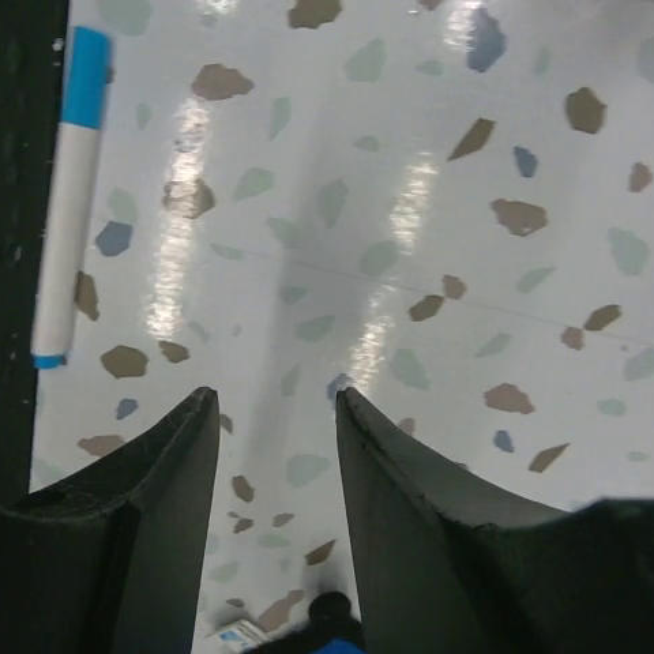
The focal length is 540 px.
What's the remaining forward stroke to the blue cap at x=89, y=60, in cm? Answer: 10.0 cm
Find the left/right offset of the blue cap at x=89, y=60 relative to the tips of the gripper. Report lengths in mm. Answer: 62 mm left
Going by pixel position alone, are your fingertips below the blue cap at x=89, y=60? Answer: yes
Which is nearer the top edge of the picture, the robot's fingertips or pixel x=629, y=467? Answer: the robot's fingertips
